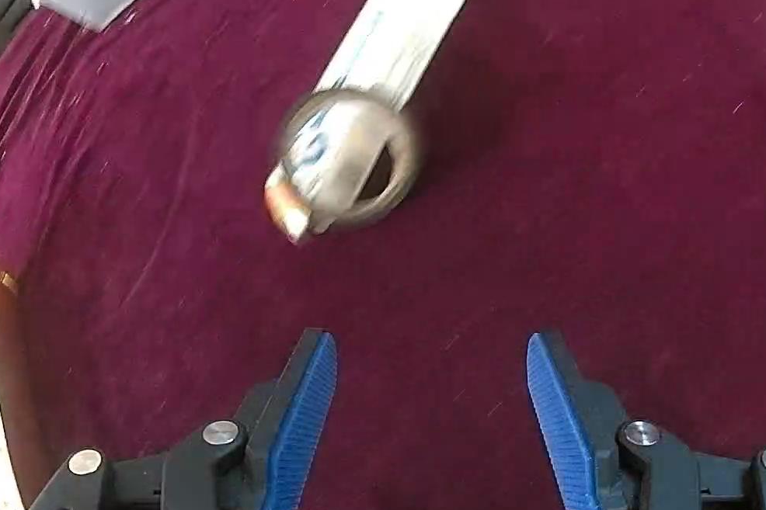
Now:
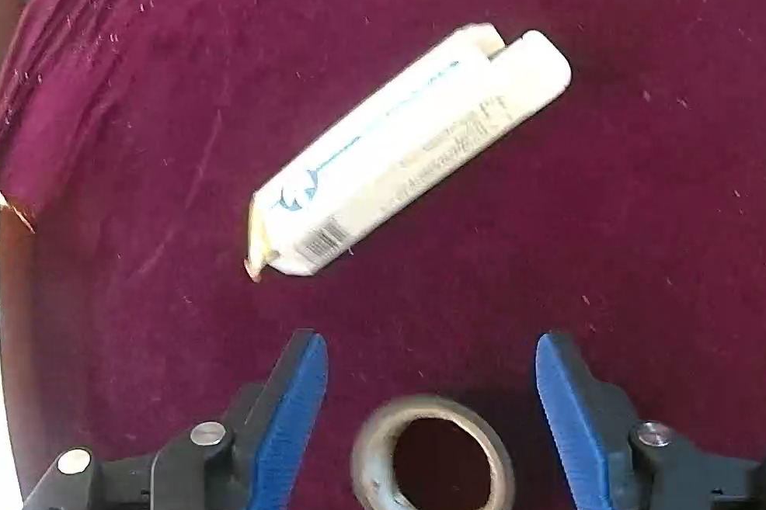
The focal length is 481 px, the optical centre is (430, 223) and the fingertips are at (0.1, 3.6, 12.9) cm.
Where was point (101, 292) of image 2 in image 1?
[96, 324]
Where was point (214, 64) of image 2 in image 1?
[179, 97]
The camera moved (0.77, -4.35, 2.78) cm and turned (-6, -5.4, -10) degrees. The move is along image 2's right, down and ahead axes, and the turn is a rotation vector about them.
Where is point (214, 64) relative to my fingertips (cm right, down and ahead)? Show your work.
Match in image 1: (179, 97)
Lens distortion: too large to triangulate
Depth by eye: about 25.6 cm
Right of the camera: about -12.9 cm
Down from the camera: about -9.5 cm
From the fingertips = (right, down, depth) - fingertips = (-12.9, -9.5, 25.6) - (0.1, 3.6, 12.9) = (-13.0, -13.1, 12.7) cm
Between the fingers? no
